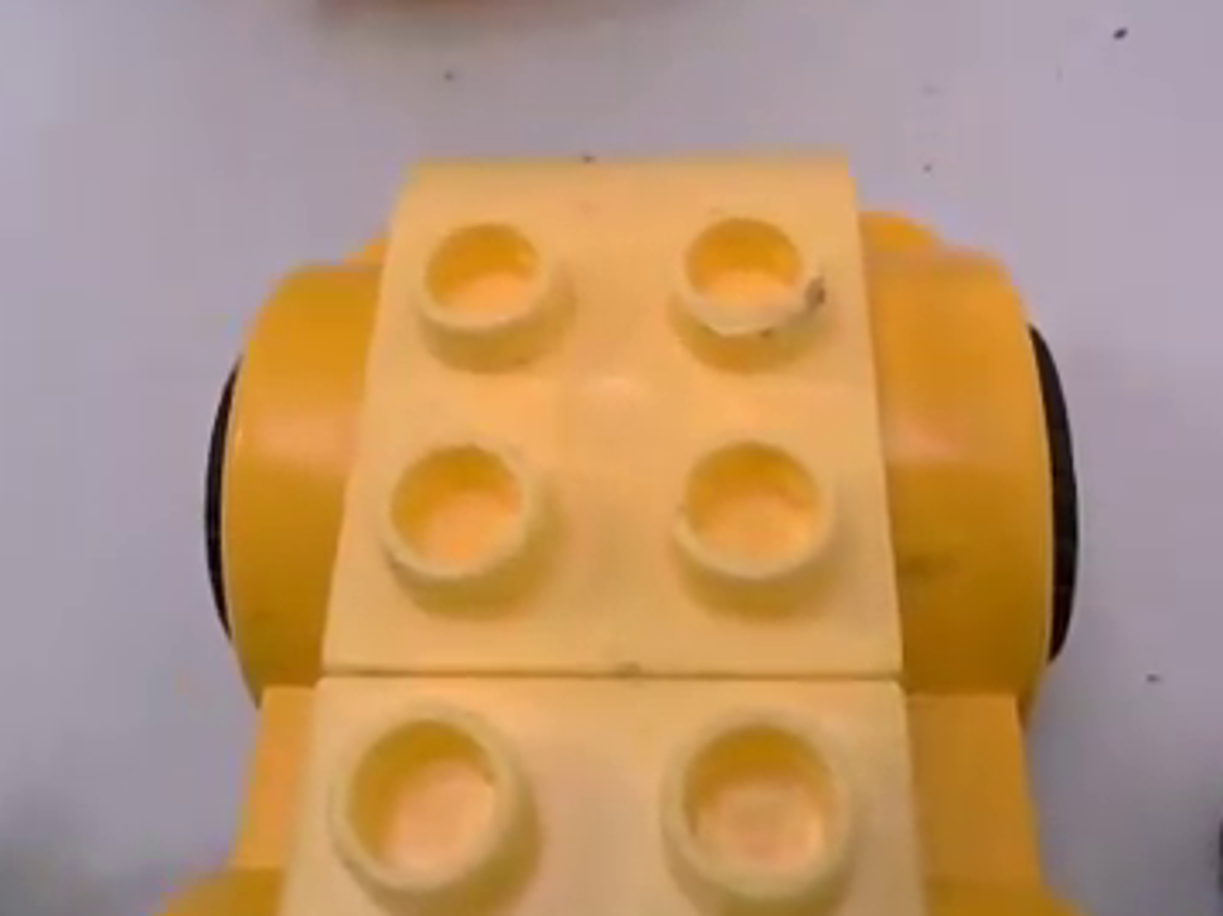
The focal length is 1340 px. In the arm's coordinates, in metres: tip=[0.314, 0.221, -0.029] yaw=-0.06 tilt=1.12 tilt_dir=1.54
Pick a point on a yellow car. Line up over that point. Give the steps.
Yellow car: pixel (628, 611)
Going straight down, the gripper lands at: (589, 791)
Offset right in the image ≈ 0.004 m
Offset up in the image ≈ 0.001 m
Image right, in the arm's axes = (cos(yaw), sin(yaw)) = (cos(-0.06), sin(-0.06)) = (0.998, -0.060)
Image up, in the arm's axes = (-sin(yaw), cos(yaw)) = (0.060, 0.998)
Move = offset right × image right + offset up × image up = 0.004 × (0.998, -0.060) + 0.001 × (0.060, 0.998) = (0.004, 0.001) m
Goal = tip + move = (0.314, 0.221) + (0.004, 0.001) = (0.318, 0.222) m
Distance to move = √(0.004² + 0.001²) = 0.004 m
Lined up already (within 0.02 m)? 0.004 < 0.02, so yes
